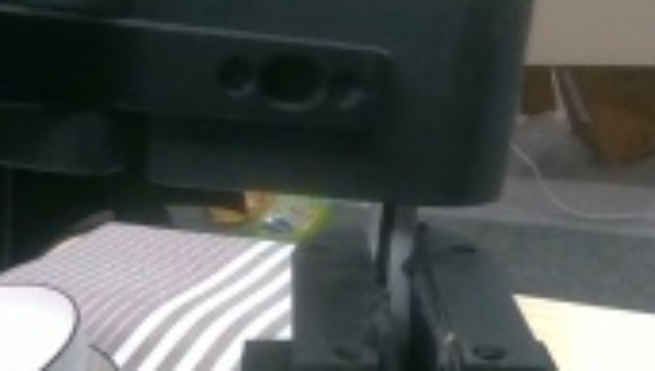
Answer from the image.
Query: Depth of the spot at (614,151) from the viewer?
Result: ~192.5cm
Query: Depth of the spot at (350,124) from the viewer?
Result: ~6.9cm
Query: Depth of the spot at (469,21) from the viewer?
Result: ~6.9cm
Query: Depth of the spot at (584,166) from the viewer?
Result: ~195.2cm
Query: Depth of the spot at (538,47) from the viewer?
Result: ~166.8cm
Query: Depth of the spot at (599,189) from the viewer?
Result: ~185.1cm
